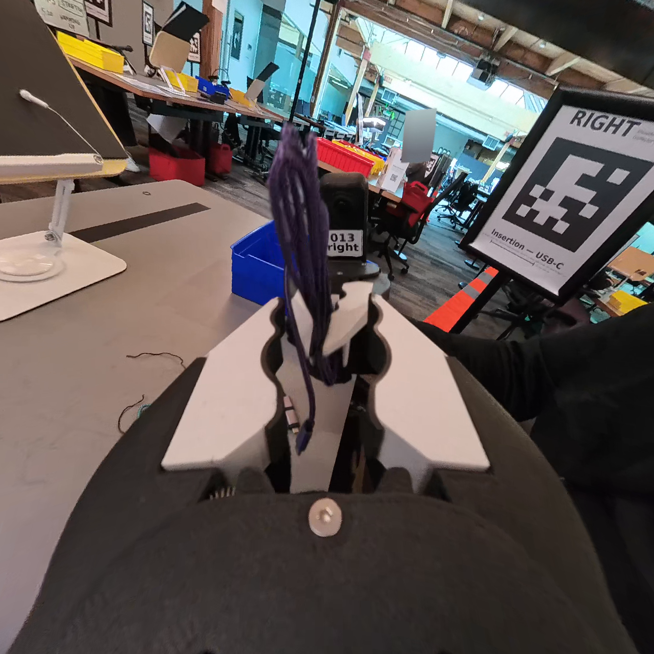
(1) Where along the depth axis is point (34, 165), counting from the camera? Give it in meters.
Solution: Point (34, 165) is at a depth of 0.335 m.
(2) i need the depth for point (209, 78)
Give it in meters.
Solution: In camera coordinates, point (209, 78) has a depth of 3.068 m.
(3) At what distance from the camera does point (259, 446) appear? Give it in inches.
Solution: Point (259, 446) lies at roughly 2.7 in from the camera.
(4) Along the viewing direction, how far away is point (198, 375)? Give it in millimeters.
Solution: Measured from the camera, point (198, 375) is 85 mm away.
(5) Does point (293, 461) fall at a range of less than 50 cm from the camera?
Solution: yes
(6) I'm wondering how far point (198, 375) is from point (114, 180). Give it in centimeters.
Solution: Point (114, 180) and point (198, 375) are 307.4 cm apart.
